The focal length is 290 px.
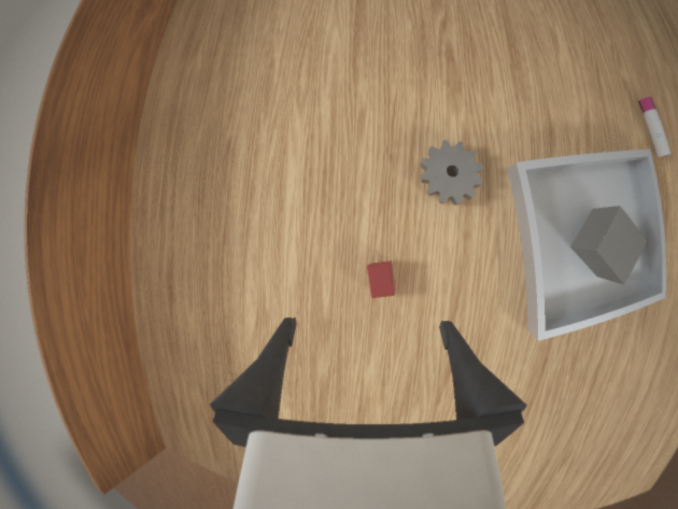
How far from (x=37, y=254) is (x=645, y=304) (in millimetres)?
688

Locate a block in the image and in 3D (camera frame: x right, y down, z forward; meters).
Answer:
(381, 279), at (0.037, 0.022, 0.246)

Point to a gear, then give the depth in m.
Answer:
(456, 165), 0.224 m

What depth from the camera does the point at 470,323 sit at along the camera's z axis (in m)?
0.250

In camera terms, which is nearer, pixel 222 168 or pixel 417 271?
pixel 417 271

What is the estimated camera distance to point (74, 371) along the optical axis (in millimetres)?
253

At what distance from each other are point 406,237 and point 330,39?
23.9 centimetres

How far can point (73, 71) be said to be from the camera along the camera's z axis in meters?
0.202

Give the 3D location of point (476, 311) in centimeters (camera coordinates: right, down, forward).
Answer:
(13.1, 5.5, 24.8)

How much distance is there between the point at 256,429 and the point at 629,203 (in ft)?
1.212

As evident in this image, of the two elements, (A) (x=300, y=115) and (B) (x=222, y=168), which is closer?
(A) (x=300, y=115)

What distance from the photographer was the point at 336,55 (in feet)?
0.855

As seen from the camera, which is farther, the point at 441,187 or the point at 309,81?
the point at 309,81

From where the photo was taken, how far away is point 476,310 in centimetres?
24.8

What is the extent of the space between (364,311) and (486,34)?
32.9 cm

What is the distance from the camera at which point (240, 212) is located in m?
0.304

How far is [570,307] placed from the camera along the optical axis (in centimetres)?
21.7

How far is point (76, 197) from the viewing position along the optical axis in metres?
0.261

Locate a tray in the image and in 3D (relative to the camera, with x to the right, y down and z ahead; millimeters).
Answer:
[562,225], at (215, -28, 215)

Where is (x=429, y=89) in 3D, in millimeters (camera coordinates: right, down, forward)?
(90, -163, 241)
